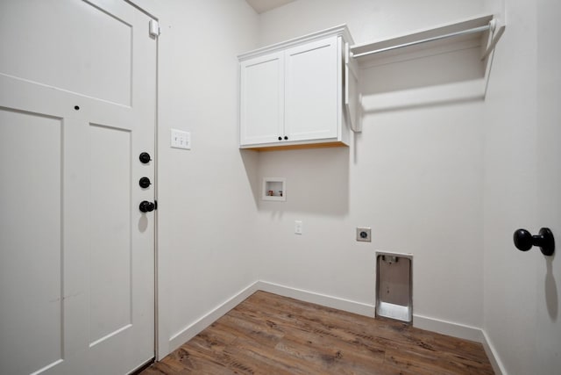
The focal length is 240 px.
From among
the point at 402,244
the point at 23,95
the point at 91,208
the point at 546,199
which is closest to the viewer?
the point at 546,199

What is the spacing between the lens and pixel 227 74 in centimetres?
206

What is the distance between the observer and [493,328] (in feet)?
4.82

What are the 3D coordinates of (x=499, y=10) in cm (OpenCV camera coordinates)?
(123, -100, 136)

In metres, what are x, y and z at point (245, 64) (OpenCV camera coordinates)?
(-0.31, -1.10, 2.15)

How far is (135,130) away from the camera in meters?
1.36

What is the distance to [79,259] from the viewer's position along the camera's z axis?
1.14 m

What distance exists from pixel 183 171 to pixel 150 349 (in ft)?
3.66

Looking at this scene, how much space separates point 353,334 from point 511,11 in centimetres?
213

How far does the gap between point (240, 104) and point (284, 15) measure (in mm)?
1010

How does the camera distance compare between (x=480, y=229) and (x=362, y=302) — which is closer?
(x=480, y=229)

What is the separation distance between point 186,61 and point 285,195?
4.43ft

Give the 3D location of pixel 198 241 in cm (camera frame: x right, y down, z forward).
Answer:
(-61, 40, 178)

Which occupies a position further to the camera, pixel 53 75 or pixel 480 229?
pixel 480 229

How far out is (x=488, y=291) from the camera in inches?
61.1

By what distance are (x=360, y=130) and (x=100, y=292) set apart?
2.03m

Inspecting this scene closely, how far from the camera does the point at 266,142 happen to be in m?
2.08

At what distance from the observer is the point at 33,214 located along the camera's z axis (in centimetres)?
101

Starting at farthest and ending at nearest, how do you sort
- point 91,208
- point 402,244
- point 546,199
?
1. point 402,244
2. point 91,208
3. point 546,199

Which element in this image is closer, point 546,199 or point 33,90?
point 546,199

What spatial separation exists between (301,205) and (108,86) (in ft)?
5.41

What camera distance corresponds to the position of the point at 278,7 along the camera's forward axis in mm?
2367

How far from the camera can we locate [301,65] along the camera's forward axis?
1913 mm
